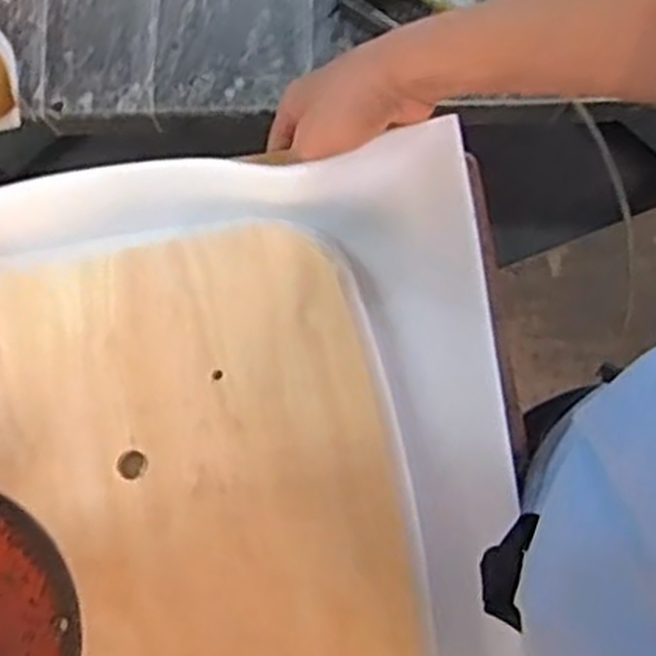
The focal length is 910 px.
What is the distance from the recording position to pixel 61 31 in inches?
43.31

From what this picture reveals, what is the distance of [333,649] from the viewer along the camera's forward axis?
0.532 meters

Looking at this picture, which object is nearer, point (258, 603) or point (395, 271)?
point (258, 603)

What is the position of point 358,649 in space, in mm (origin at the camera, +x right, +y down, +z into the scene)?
(18, 187, 531)

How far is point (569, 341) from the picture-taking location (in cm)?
146.9

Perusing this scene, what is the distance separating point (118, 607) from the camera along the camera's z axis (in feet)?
1.770

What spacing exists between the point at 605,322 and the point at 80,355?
1.067m

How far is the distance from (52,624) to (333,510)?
0.206 meters

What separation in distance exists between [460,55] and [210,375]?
252 mm

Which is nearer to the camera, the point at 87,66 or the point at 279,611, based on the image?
the point at 279,611

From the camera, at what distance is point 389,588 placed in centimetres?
53.6

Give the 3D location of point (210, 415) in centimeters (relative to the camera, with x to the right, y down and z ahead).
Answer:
(-7.3, 5.5, 57.3)

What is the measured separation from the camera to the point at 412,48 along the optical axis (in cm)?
55.3

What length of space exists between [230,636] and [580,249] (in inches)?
43.77

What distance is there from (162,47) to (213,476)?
68.9 centimetres

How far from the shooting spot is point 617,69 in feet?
1.645

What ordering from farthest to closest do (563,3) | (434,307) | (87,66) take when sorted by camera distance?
(87,66), (434,307), (563,3)

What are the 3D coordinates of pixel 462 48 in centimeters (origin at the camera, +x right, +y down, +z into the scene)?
(8.1, -16.8, 54.3)

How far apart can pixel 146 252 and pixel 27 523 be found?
25.2 cm

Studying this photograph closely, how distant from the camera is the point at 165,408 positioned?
0.577 meters

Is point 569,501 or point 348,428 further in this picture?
point 348,428

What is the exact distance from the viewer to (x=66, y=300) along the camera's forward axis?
604 mm

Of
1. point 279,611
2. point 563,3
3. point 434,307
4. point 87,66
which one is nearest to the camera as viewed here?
point 563,3
